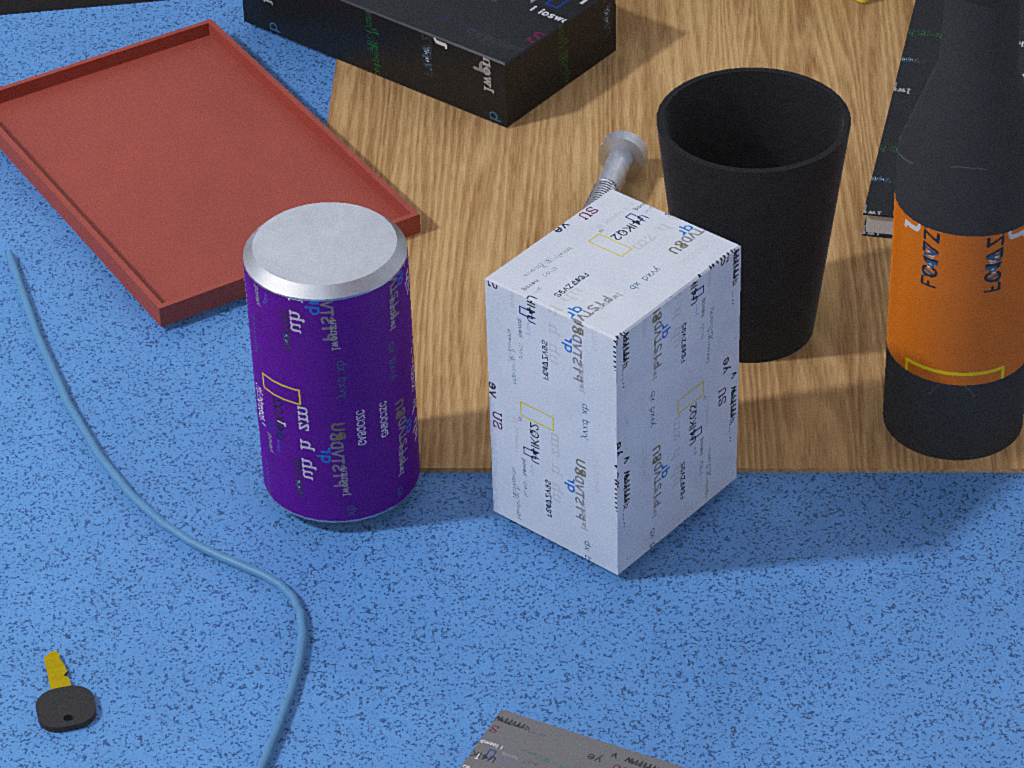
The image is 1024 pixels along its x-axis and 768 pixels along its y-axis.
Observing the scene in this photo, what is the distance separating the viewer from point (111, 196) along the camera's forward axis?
5.002 ft

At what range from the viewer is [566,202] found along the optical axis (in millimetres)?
1516

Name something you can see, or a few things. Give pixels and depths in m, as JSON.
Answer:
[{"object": "bolt", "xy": [618, 162], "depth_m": 1.511}, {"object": "cup", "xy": [760, 200], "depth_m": 1.347}]

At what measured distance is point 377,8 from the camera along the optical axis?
62.59 inches

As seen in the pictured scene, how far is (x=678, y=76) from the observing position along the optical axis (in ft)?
5.257

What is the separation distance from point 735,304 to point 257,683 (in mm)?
244

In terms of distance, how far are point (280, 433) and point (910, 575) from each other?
263 millimetres

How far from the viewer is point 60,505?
135.0cm

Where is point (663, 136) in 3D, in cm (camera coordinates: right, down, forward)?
(6.4, -10.5, 136.0)

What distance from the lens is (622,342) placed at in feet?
4.042

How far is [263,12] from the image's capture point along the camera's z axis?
5.384 feet

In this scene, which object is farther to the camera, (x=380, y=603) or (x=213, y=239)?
(x=213, y=239)

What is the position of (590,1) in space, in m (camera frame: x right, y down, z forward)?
(0.039, -0.190, 1.590)

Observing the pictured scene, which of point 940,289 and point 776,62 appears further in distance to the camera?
point 776,62

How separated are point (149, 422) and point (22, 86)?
0.274 meters

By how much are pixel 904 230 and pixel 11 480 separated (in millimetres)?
392

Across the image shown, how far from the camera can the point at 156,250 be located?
1488 millimetres

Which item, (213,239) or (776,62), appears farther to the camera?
(776,62)
